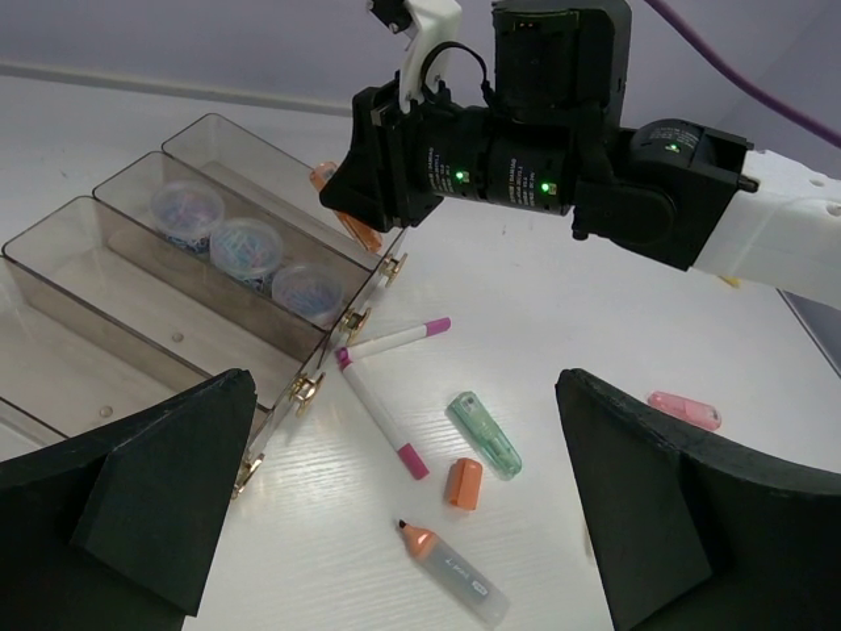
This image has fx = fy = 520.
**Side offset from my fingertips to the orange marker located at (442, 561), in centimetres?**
2.0 centimetres to the right.

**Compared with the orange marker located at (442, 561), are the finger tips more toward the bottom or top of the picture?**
The finger tips are nearer the top of the picture than the orange marker located at (442, 561).

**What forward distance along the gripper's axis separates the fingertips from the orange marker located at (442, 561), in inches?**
0.9 inches from the fingertips.

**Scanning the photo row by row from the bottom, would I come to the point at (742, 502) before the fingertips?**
Yes.

